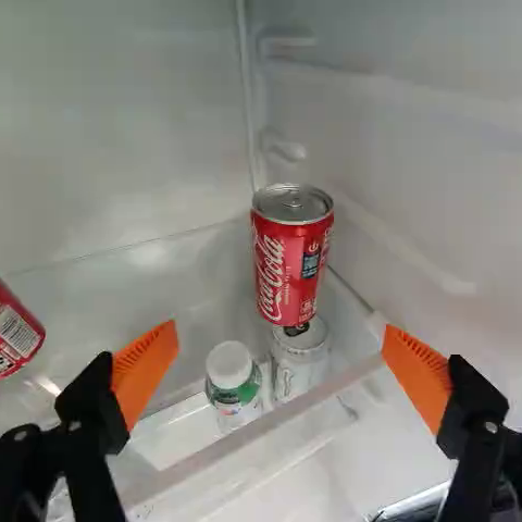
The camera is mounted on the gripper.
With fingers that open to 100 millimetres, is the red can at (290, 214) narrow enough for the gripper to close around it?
Yep

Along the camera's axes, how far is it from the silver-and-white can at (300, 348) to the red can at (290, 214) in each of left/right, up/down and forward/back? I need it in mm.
left by 10; up by 102; back by 68

